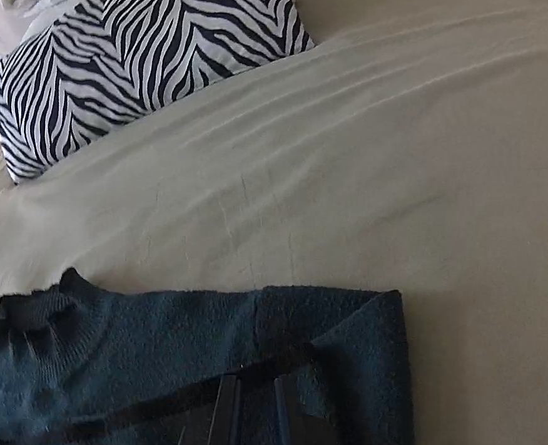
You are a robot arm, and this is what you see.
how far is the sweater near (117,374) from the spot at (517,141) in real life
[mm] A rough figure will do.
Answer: Looks like 295 mm.
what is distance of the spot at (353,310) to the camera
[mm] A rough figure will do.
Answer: I'd estimate 181 mm.
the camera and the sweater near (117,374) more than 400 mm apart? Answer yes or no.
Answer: no
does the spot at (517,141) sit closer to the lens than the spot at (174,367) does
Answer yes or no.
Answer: no
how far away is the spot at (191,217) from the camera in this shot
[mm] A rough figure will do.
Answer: Roughly 297 mm from the viewpoint.
